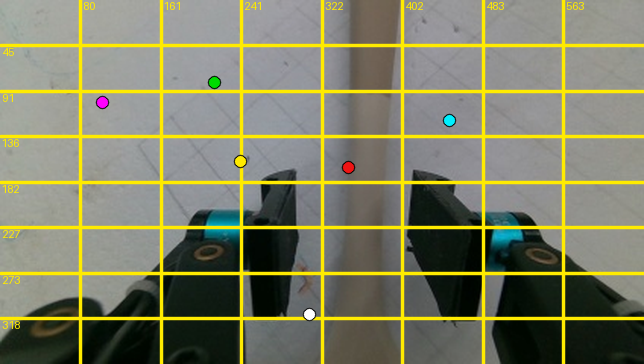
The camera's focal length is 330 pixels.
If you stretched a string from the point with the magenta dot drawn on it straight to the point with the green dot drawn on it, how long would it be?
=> 5.9 centimetres
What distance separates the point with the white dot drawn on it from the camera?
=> 11.7 centimetres
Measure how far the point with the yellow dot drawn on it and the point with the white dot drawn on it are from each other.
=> 6.7 centimetres
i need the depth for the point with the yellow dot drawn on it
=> 13.9 centimetres
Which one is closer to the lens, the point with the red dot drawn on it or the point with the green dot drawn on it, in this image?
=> the point with the red dot drawn on it
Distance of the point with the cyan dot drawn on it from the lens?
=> 12.9 centimetres
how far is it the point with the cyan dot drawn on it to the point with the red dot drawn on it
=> 4.3 centimetres
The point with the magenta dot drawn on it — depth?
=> 16.1 centimetres
